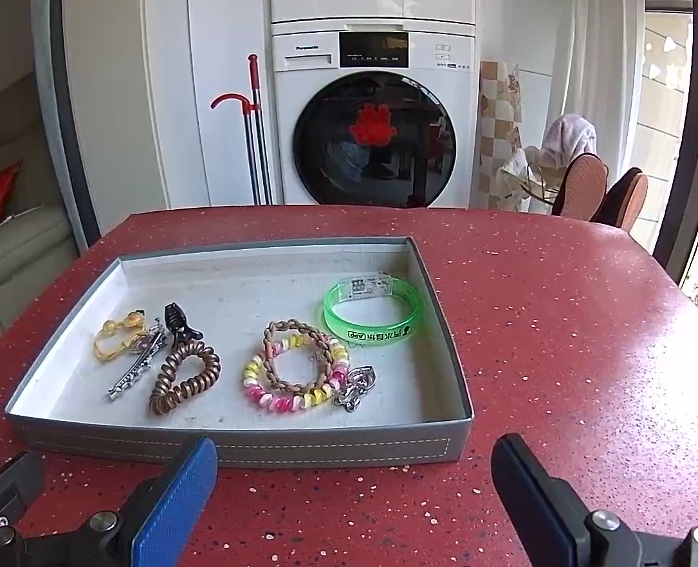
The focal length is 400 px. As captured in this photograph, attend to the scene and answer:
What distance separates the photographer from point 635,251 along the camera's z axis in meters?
0.430

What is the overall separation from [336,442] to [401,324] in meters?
0.113

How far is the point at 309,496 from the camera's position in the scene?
0.183 m

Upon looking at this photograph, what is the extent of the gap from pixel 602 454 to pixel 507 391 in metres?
0.079

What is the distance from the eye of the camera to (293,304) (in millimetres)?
326

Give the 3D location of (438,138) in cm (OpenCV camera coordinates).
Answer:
(27.1, -45.2, 114.6)

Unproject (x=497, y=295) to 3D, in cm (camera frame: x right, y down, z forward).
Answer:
(13.5, 0.9, 34.2)

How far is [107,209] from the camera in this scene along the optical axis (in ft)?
3.266

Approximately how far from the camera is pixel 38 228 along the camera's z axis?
88.6 centimetres

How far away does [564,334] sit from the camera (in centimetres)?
29.1

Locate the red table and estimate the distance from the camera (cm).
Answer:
(587, 345), 27.9 cm

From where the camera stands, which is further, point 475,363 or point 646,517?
point 475,363

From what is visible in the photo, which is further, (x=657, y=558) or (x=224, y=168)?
(x=224, y=168)

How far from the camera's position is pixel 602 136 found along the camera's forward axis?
2.934 ft

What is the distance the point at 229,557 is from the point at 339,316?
0.197 meters

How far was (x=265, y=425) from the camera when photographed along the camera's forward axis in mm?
220

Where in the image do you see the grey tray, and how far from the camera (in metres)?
(233, 451), 0.185 metres

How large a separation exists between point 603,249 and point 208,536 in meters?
0.510

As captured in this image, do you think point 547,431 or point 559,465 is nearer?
point 559,465
